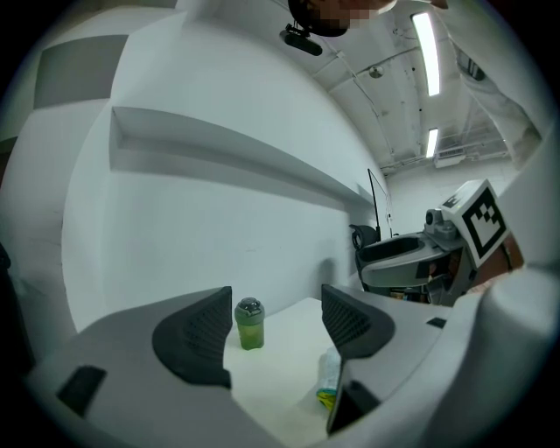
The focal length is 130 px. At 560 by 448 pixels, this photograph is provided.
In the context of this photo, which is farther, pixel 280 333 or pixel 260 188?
pixel 260 188

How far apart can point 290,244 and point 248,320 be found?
1.545 ft

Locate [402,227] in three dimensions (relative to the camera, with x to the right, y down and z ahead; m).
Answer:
(3.378, 0.132, 2.871)

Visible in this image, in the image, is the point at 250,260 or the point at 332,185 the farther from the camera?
the point at 332,185

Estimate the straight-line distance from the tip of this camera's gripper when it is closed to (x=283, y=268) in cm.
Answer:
59.0

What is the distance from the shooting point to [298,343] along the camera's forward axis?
33.8 cm

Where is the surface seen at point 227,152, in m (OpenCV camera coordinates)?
(-0.230, -0.306, 0.518)

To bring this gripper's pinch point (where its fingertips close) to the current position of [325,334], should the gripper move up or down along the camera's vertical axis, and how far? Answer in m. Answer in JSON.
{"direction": "down", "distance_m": 0.347}

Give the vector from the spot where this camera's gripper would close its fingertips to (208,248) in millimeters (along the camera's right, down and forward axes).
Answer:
(-277, 48, 352)

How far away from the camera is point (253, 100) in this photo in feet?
1.548

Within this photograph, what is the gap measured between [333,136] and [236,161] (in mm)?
920

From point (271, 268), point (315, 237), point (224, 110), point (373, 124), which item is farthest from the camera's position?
point (373, 124)

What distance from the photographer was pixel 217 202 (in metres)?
0.501

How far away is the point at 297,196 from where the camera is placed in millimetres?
795

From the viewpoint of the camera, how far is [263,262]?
1.984 ft

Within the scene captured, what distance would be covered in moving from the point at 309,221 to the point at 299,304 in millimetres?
499

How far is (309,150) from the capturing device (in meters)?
0.677

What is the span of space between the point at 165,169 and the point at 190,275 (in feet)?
1.322

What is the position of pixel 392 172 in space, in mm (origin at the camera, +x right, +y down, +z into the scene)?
(3565, -1567, 3277)

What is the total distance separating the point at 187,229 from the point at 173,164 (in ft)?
0.854

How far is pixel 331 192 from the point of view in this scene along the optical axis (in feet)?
3.408

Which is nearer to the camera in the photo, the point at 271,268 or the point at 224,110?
the point at 224,110

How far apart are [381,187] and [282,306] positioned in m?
1.724

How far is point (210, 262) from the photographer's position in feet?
1.506

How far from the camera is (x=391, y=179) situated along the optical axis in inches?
133.31

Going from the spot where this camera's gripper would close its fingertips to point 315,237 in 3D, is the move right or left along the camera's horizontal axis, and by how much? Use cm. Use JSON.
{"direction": "right", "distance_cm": 23.3}

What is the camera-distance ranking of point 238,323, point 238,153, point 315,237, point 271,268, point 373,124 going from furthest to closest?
point 373,124 → point 315,237 → point 271,268 → point 238,153 → point 238,323
